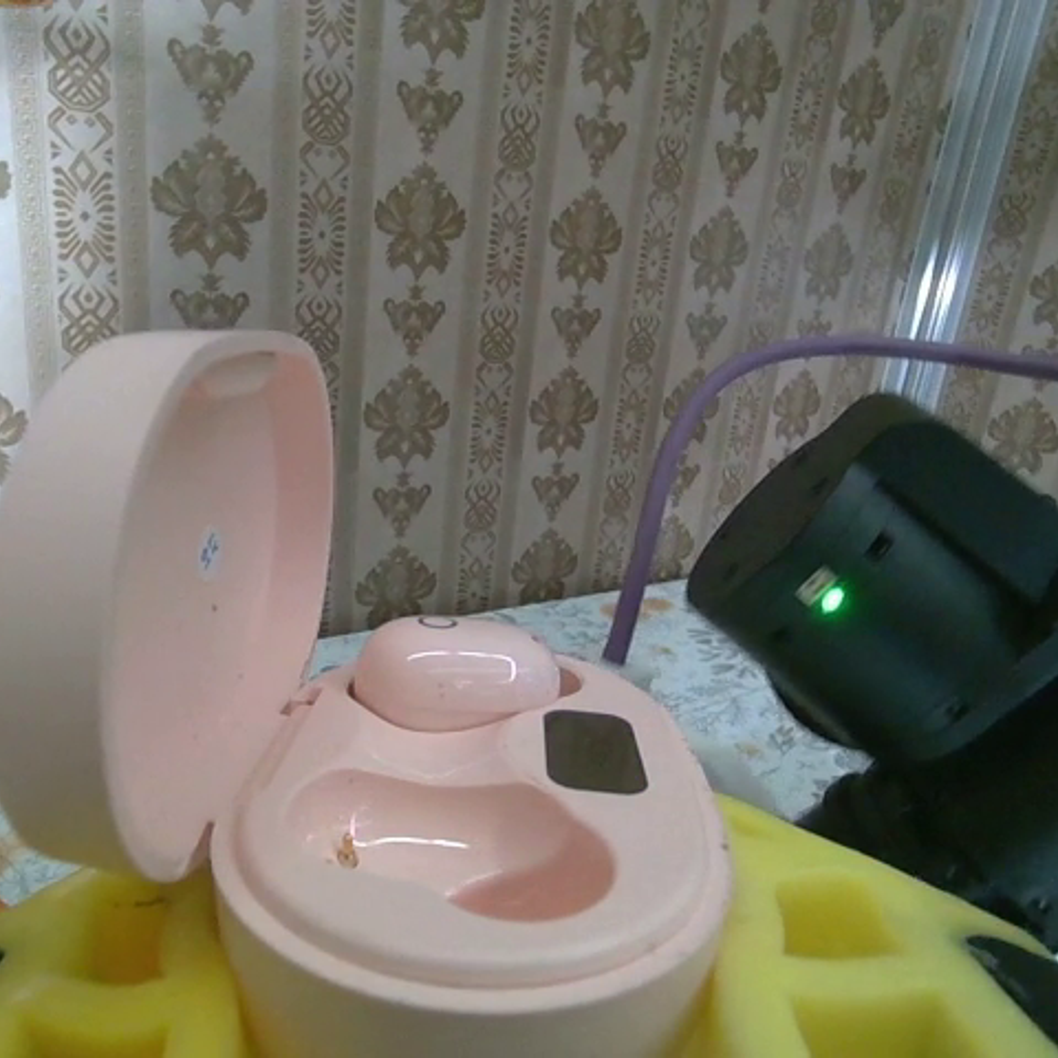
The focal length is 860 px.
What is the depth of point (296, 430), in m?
0.089
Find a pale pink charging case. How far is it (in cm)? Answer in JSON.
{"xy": [583, 904], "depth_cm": 5.8}
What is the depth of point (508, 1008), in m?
0.048
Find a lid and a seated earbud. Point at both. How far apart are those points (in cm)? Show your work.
Lid: at (162, 527), depth ~ 6.6 cm
Seated earbud: at (430, 673), depth ~ 8.0 cm
Difference in the image plane ~ 2.4 cm
Depth difference = 8.0 - 6.6 = 1.4 cm
Distance = sqrt(difference in the image plane**2 + depth difference**2) = sqrt(2.4**2 + 1.4**2) = 2.8 cm
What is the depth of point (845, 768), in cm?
53.1
